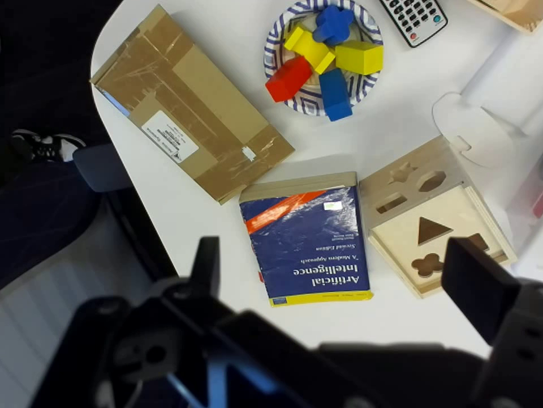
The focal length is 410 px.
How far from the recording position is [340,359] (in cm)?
9.2

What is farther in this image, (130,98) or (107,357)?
(130,98)

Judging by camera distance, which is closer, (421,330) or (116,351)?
(116,351)

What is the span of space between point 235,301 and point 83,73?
1045mm

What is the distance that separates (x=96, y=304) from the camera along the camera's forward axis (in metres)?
0.104

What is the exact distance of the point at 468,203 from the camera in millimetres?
528

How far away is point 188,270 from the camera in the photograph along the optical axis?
32.67 inches

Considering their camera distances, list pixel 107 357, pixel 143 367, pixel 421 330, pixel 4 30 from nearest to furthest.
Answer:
pixel 107 357, pixel 143 367, pixel 421 330, pixel 4 30

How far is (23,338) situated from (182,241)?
39.3 centimetres

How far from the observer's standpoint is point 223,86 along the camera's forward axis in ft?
1.777

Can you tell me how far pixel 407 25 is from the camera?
51.8 centimetres

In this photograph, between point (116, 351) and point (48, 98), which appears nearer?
point (116, 351)

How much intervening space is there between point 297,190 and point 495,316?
1.722ft

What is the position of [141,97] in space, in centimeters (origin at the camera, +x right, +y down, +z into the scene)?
(-18.1, -14.7, 56.8)

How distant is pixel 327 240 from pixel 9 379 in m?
0.684

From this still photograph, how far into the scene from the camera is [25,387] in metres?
0.833

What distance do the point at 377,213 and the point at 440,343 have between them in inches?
17.19

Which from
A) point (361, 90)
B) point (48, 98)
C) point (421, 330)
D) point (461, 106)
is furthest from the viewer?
point (48, 98)

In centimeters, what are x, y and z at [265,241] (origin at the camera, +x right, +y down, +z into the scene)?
(-1.1, 6.5, 71.2)

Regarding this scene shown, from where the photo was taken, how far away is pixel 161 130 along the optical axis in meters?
0.598

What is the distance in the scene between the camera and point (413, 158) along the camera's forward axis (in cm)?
61.9

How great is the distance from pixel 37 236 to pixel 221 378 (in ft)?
7.024

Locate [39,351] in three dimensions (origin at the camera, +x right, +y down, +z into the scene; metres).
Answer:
(-0.496, 0.315, 0.865)
